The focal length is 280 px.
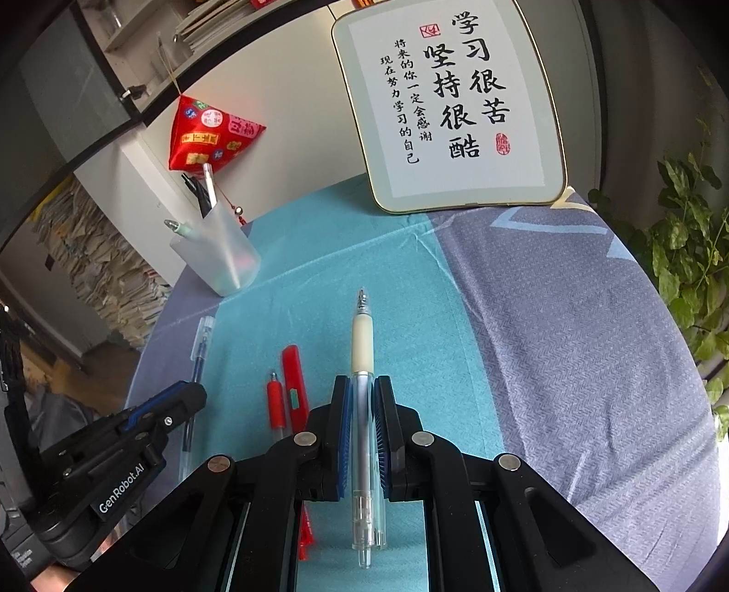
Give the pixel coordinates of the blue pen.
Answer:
[197, 365]

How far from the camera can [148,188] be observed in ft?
1.663

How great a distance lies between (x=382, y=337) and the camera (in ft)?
0.631

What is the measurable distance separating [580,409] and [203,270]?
1.176 feet

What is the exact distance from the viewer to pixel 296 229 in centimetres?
34.5

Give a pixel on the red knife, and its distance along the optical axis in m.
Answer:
[294,383], 0.189 m

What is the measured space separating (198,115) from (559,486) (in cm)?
66.8

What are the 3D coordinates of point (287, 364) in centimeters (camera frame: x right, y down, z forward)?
(-5.9, 5.2, 20.5)

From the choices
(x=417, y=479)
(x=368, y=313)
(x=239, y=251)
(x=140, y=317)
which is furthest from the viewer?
(x=140, y=317)

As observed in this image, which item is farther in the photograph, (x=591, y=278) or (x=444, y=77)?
(x=444, y=77)

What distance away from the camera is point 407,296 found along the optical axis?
0.682ft

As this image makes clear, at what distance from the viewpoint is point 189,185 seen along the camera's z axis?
26.3 cm

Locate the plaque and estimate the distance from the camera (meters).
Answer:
(451,103), 0.204 meters

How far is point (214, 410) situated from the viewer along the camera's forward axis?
8.11 inches

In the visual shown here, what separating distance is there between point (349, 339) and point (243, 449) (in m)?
0.115

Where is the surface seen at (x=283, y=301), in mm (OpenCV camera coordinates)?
(-77, 5, 261)

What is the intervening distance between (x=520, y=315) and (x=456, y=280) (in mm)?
55

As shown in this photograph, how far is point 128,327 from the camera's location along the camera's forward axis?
1.137 meters

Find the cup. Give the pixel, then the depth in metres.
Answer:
[217, 255], 0.276 metres

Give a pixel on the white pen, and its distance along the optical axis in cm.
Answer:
(364, 420), 10.7 cm

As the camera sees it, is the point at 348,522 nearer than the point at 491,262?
Yes

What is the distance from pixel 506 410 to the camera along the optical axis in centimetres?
12.9
